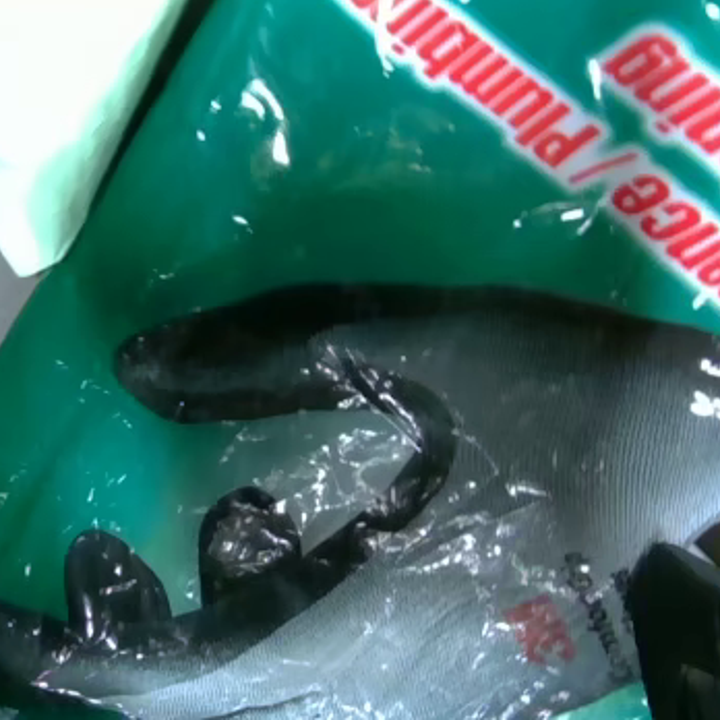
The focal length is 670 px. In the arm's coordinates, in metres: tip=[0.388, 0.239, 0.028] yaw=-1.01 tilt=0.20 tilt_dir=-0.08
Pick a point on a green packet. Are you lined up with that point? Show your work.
Green packet: at (483, 323)
Spot straight below the gripper: (278, 586)
Gap right in the picture ≈ 0.026 m
Gap up in the picture ≈ 0.038 m
Picture right, in the arm's axes = (cos(yaw), sin(yaw)) = (cos(-1.01), sin(-1.01)) = (0.532, -0.847)
Picture up, in the arm's axes = (-sin(yaw), cos(yaw)) = (0.847, 0.532)
Move = gap right · picture right + gap up · picture up = 0.026 · (0.532, -0.847) + 0.038 · (0.847, 0.532) = (0.046, -0.002) m
New position = tip + move = (0.388, 0.239) + (0.046, -0.002) = (0.434, 0.237) m
Distance to move = √(0.046² + (-0.002)²) = 0.046 m
Lined up (within 0.02 m)? 0.046 ≥ 0.02, so no
